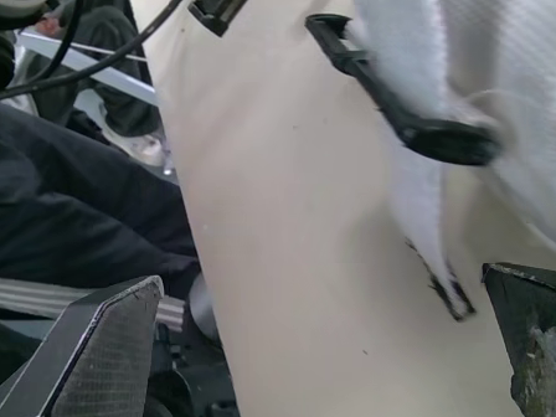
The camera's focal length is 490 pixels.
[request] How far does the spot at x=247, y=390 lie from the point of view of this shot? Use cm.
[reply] Approximately 17.8 cm.
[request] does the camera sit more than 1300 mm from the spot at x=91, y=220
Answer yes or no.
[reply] no
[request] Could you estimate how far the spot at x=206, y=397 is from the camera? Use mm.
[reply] It's about 296 mm away.
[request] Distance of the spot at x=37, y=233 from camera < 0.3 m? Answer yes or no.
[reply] no
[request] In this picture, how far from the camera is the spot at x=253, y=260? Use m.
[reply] It's roughly 0.197 m from the lens.
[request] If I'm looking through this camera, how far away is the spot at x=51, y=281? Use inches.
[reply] Roughly 25.3 in from the viewpoint.
